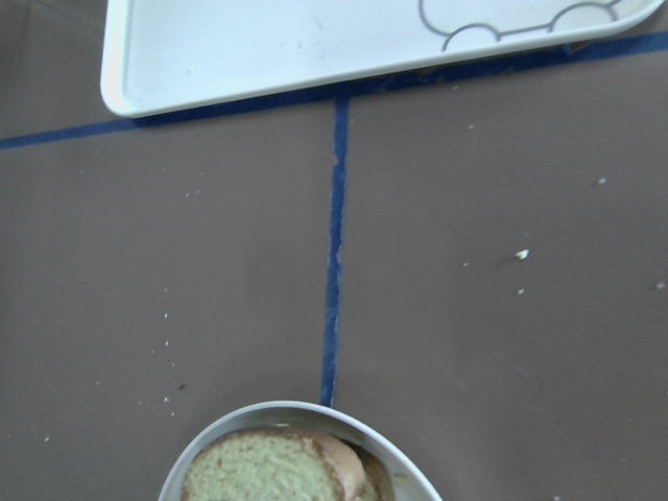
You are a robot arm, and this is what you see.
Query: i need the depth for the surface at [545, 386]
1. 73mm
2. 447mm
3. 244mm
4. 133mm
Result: 3
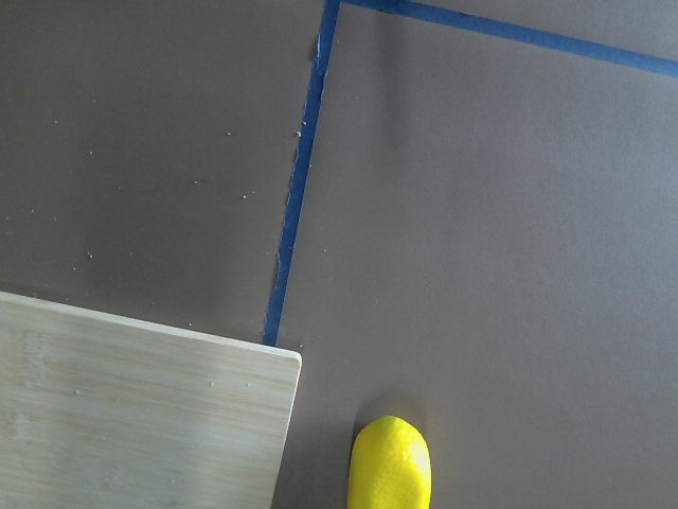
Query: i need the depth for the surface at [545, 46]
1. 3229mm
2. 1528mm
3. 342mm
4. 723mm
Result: 3
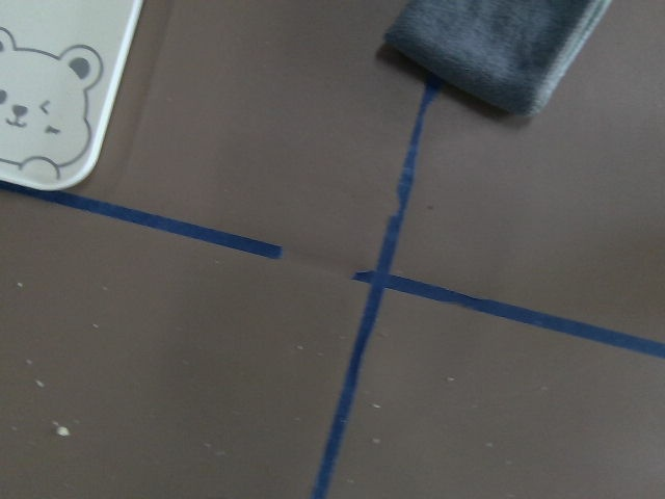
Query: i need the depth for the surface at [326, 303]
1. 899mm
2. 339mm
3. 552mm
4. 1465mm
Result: 2
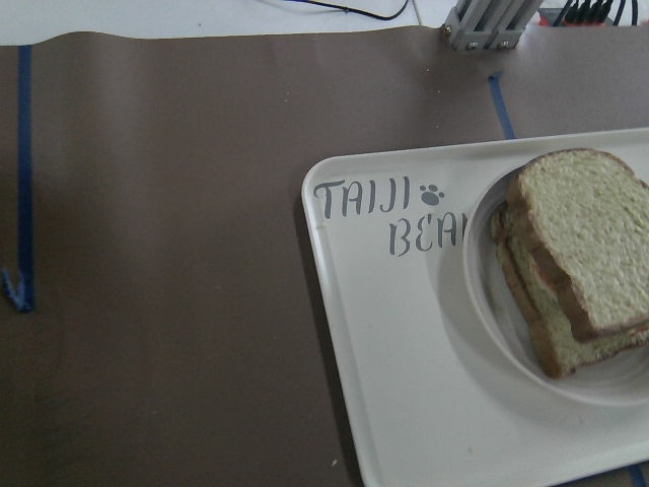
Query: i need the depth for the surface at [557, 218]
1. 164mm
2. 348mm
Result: 2
